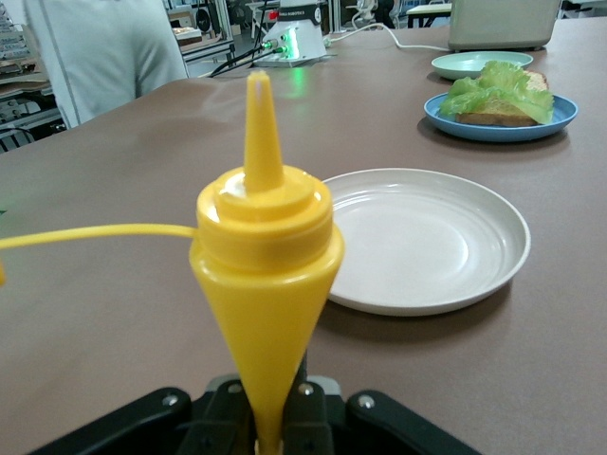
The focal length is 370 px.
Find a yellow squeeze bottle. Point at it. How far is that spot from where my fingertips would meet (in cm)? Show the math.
Where the fingertips would meet: at (281, 362), depth ≈ 16.4 cm
Yellow squeeze bottle: at (266, 251), depth ≈ 8.3 cm
Forward = object depth - fingertip depth = 8.3 - 16.4 = -8.1 cm
Right of the fingertips ≈ 0.2 cm
Down from the fingertips ≈ -5.5 cm
Distance = √(forward² + right² + down²) = √((-8.1)² + 0.2² + (-5.5)²) = 9.8 cm
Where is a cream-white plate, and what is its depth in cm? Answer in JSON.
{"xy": [434, 241], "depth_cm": 30.7}
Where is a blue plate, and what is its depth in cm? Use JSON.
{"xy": [565, 109], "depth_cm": 49.9}
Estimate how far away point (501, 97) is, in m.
0.50
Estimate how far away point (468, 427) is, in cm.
18.8
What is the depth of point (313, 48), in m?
1.03
